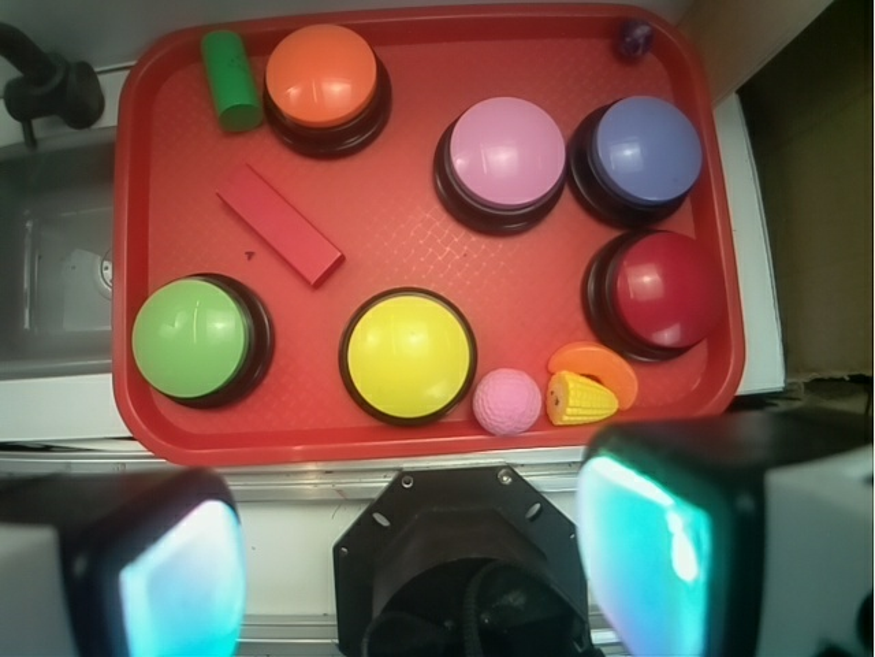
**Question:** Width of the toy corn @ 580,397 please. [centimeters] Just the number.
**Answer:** 3.0

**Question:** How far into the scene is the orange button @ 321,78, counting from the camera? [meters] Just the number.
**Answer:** 0.279

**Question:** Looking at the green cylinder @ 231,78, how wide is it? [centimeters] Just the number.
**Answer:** 3.1

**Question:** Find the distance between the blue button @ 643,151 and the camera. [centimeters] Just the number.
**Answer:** 27.9

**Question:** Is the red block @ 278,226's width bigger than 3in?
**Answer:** nope

